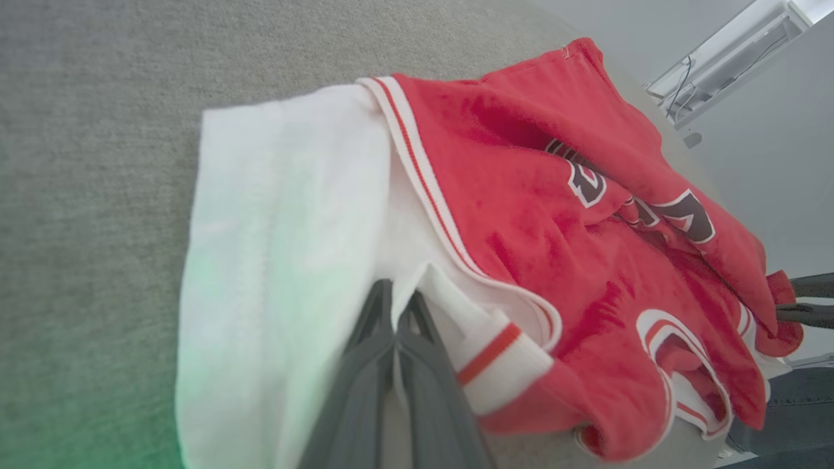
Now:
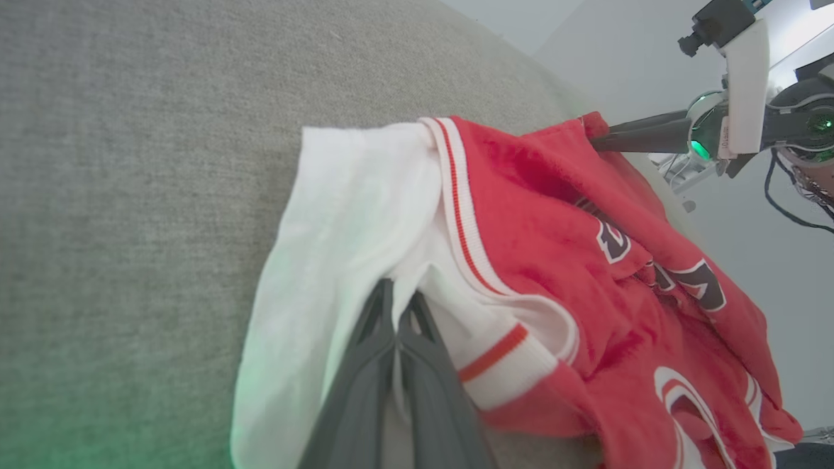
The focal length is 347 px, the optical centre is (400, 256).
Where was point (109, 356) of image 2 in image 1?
[24, 337]
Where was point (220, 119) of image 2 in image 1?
[127, 86]
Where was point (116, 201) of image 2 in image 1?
[18, 183]
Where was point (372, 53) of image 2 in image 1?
out of view
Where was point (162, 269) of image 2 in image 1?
[72, 246]
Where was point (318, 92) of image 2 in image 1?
[241, 46]
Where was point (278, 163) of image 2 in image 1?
[196, 126]
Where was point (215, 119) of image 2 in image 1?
[122, 86]
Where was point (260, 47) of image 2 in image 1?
[172, 5]
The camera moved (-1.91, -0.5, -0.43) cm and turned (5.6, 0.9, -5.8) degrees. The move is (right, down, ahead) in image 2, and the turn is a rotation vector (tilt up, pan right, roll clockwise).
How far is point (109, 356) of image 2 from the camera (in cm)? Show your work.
Match in image 1: (24, 337)
Lens distortion: too large to triangulate
Estimated depth ≈ 6.5 cm
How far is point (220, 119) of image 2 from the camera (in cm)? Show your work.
Match in image 1: (127, 86)
Lens distortion: too large to triangulate
Estimated depth ≈ 9.9 cm
